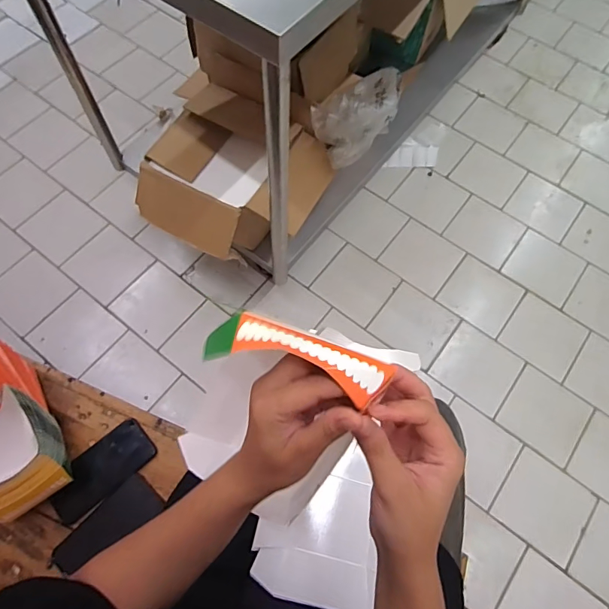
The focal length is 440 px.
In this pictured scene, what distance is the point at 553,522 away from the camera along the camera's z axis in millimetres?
1076

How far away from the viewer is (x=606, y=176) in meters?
1.537

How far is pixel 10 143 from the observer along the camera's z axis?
1529mm

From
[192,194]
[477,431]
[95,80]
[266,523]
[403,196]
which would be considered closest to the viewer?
[266,523]

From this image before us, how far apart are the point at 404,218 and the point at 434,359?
47.8cm

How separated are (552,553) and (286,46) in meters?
1.204

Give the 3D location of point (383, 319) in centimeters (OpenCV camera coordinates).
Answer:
(22.7, 4.3, 127.9)

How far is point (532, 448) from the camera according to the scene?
3.745 ft

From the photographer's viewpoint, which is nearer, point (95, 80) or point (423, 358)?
point (423, 358)

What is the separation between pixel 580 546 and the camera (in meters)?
1.061

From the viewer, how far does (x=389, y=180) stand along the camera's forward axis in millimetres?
1497

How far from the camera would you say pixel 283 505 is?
19.95 inches

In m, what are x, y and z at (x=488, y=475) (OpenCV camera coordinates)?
(0.463, 0.431, 1.113)

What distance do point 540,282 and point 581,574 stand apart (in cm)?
77.5

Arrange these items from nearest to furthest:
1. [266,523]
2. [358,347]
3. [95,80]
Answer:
[266,523] < [358,347] < [95,80]

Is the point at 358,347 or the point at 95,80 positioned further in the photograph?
the point at 95,80

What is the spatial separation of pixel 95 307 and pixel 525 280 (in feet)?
4.248

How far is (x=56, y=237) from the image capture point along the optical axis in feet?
4.522

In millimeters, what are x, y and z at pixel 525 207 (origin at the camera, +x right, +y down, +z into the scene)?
(726, -320, 1470)

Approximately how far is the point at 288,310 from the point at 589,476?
88.6 cm

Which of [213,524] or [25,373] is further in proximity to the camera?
[25,373]

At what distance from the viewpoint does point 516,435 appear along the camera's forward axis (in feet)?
3.791

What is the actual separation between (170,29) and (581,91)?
1602 millimetres
